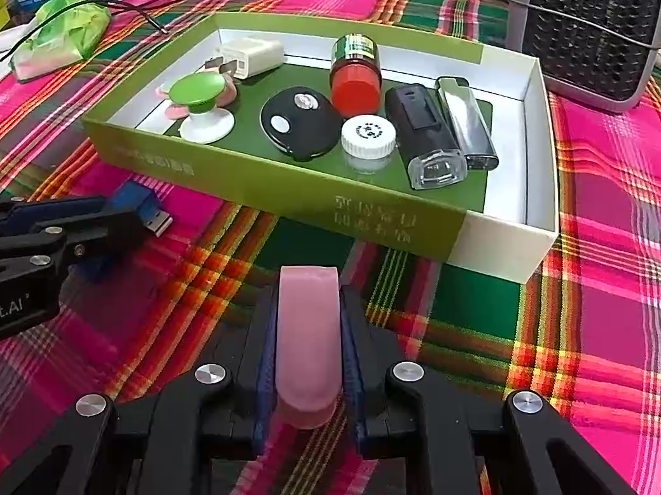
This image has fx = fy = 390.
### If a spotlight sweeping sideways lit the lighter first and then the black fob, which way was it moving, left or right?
left

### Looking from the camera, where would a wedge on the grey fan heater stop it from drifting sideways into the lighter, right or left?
left

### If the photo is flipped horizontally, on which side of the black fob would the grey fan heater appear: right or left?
left

